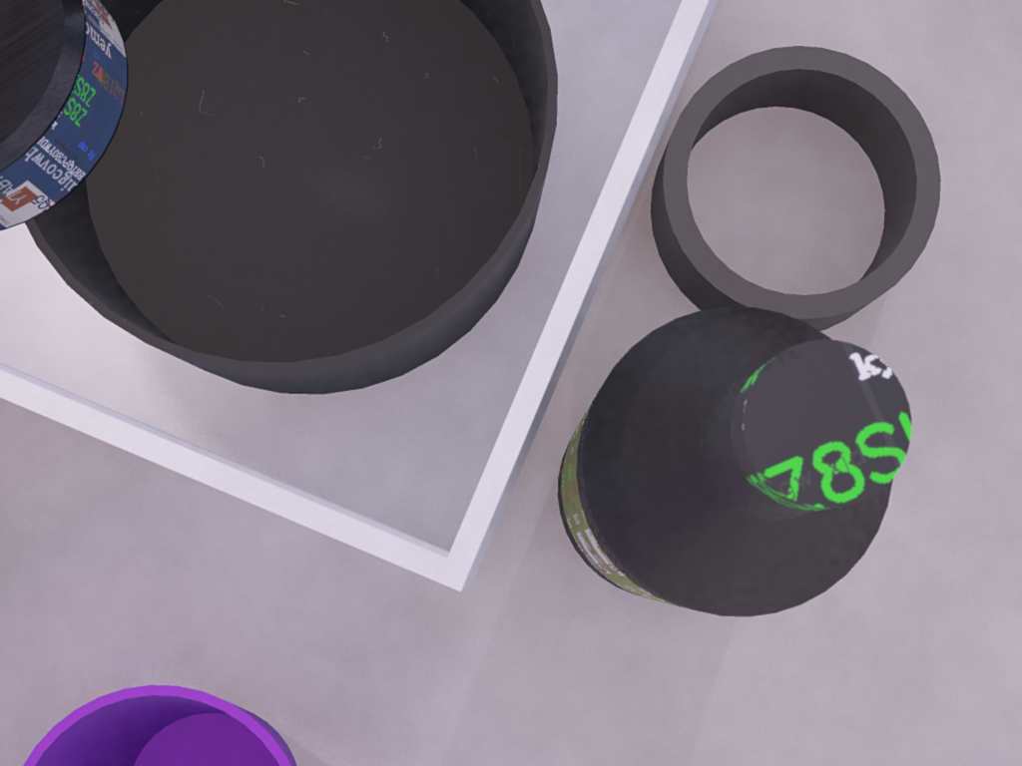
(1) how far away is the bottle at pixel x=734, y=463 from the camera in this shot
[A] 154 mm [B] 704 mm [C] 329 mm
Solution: [C] 329 mm
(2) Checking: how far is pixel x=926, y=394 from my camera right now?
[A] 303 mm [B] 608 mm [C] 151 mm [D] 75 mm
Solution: [B] 608 mm
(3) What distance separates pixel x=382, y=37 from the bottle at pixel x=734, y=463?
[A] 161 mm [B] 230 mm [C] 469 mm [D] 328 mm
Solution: [D] 328 mm
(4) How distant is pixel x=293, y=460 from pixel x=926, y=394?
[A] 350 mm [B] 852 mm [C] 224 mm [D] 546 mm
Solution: [C] 224 mm
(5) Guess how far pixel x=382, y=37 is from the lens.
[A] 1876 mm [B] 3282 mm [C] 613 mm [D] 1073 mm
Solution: [C] 613 mm
